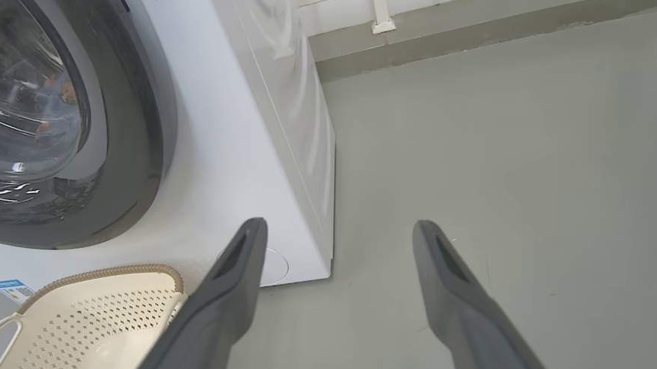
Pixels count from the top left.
**Estimate the camera's range to the spot at pixel (125, 349).**
605 millimetres

**please estimate depth for the spot at pixel (201, 213)**
490 millimetres

**closer one? the spot at pixel (290, 186) / the spot at pixel (216, 62)**
the spot at pixel (216, 62)

